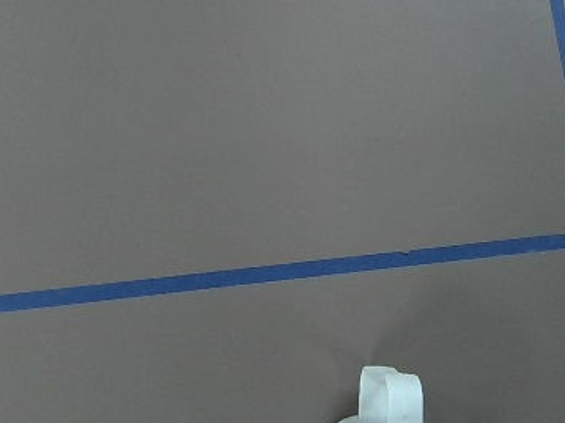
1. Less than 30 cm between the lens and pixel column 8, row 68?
No.
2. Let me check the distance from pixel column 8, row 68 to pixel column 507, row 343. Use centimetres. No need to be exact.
36
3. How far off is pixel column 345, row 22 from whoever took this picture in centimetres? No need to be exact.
48
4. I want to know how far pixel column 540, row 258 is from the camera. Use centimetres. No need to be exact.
47
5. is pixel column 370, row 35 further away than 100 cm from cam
No.
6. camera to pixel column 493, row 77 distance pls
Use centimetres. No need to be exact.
49
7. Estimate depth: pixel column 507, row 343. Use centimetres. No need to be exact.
46
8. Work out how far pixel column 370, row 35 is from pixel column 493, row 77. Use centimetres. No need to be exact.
9
